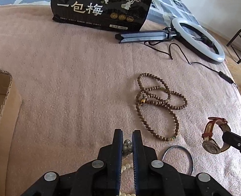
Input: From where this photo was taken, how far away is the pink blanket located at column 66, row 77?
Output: 262 millimetres
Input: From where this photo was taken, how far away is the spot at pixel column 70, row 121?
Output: 223 millimetres
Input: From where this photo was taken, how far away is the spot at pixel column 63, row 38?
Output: 310 millimetres
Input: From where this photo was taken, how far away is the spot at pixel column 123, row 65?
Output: 318 millimetres
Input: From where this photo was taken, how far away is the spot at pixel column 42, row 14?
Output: 337 millimetres
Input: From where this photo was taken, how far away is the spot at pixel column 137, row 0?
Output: 303 millimetres
